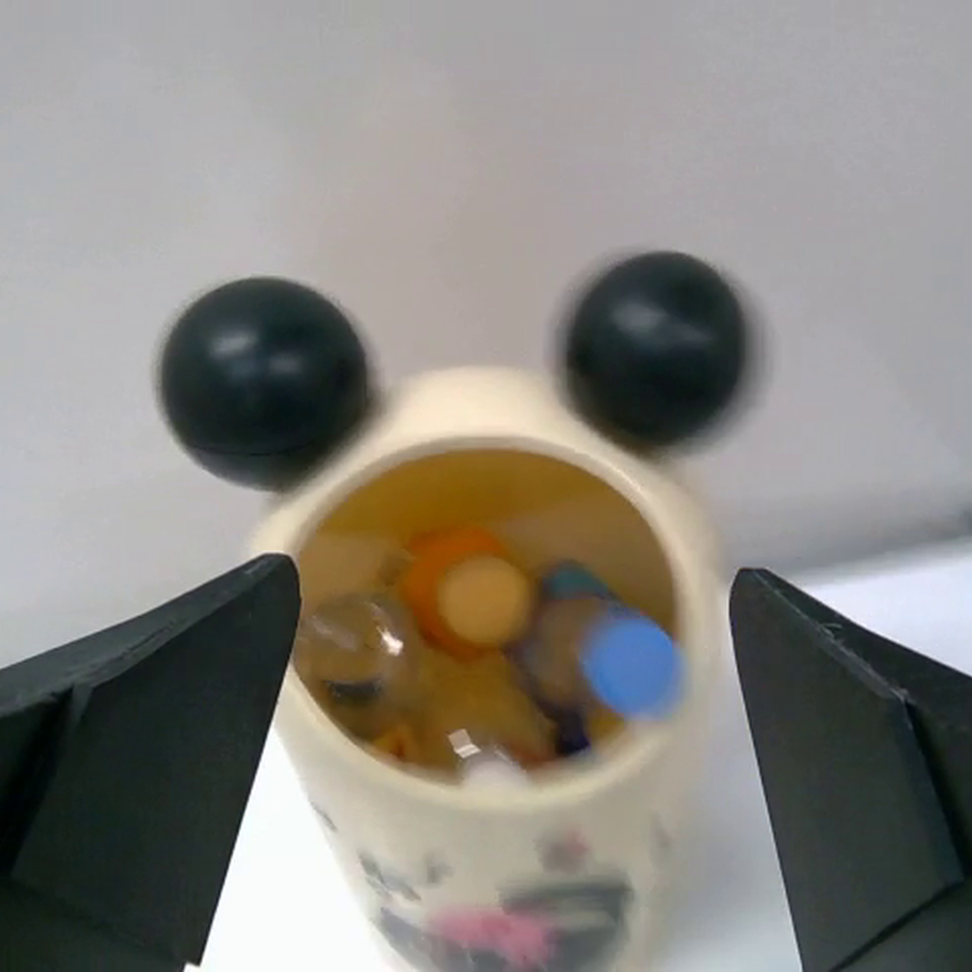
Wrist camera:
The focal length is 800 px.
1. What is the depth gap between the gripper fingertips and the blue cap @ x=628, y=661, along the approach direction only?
Around 1.9in.
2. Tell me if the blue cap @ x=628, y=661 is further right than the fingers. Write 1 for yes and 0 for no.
1
